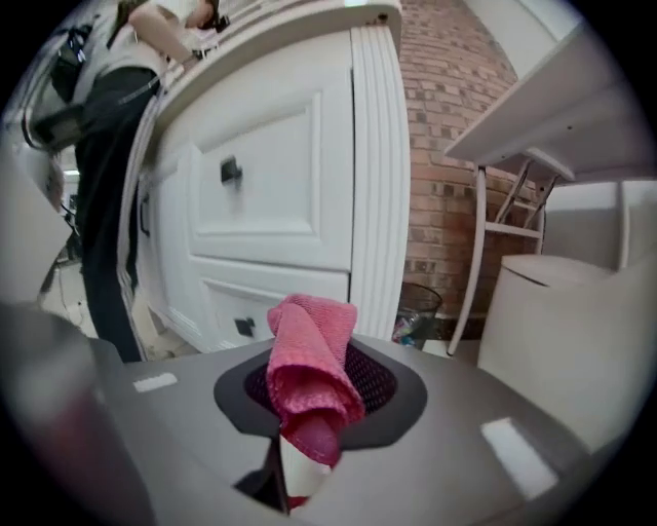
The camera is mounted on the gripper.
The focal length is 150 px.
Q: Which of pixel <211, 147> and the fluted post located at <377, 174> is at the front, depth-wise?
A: In the comparison between pixel <211, 147> and the fluted post located at <377, 174>, the closer to the camera is the fluted post located at <377, 174>.
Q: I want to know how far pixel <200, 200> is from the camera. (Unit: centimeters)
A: Along the camera's viewing axis, pixel <200, 200> is 20.8 cm out.
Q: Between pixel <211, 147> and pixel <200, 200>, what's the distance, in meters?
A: The Euclidean distance from pixel <211, 147> to pixel <200, 200> measures 0.089 m.
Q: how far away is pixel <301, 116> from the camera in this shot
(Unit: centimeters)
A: The estimated depth of pixel <301, 116> from the camera is 13.5 cm.
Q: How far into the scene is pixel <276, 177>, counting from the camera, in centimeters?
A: Pixel <276, 177> sits 16.2 cm from the camera.
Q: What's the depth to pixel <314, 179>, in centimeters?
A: The camera is separated from pixel <314, 179> by 14.8 cm.
